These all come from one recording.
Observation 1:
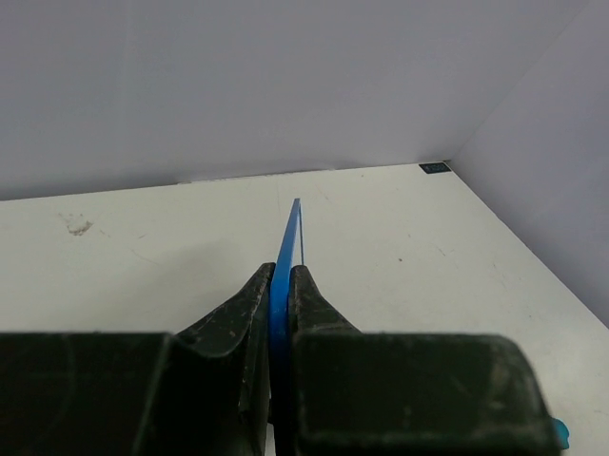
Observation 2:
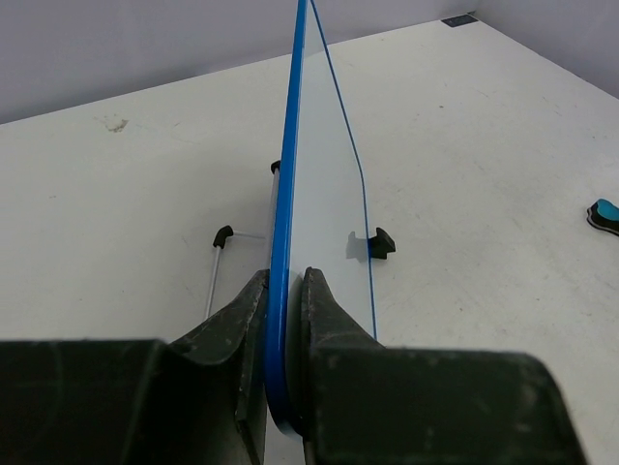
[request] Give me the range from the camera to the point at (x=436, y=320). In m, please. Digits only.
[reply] 0.362
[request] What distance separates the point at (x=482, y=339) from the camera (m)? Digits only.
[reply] 0.358
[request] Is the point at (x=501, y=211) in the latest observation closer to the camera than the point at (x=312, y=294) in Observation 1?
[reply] No.
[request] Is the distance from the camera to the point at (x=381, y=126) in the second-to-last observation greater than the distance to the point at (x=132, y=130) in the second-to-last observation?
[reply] Yes.
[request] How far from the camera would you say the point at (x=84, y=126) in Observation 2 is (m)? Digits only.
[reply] 0.435
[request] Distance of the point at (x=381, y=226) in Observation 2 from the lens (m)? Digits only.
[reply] 0.422
